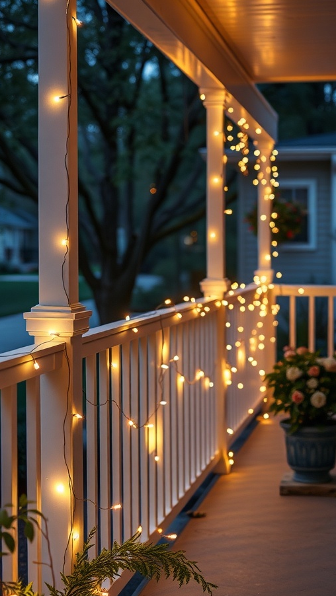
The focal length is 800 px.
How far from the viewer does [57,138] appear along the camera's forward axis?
2380mm

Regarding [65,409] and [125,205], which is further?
[125,205]

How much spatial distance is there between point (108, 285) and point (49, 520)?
824 centimetres

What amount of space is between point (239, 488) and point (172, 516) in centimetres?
101

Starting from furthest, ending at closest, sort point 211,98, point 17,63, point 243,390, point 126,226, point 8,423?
1. point 126,226
2. point 17,63
3. point 243,390
4. point 211,98
5. point 8,423

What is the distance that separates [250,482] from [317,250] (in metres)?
7.67

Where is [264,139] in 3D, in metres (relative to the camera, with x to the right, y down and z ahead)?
(0.83, -1.36, 6.80)

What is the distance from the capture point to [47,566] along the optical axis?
2368mm

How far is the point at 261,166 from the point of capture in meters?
6.88

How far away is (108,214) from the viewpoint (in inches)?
423

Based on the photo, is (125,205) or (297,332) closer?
(297,332)

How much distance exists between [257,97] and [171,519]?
12.1 ft

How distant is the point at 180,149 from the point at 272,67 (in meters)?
4.75

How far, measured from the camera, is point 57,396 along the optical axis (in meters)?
2.40

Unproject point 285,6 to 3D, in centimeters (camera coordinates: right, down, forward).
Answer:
(61, -152, 411)

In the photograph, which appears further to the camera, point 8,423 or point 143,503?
point 143,503

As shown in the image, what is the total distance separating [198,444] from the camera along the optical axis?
14.5ft

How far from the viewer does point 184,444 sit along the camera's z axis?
4.09 m

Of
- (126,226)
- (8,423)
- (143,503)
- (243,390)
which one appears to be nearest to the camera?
(8,423)

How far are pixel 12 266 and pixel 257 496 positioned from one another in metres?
25.2

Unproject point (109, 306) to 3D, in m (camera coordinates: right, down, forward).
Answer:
(-0.76, 0.12, 10.40)

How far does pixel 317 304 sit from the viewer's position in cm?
1114

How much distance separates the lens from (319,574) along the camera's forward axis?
3.35m
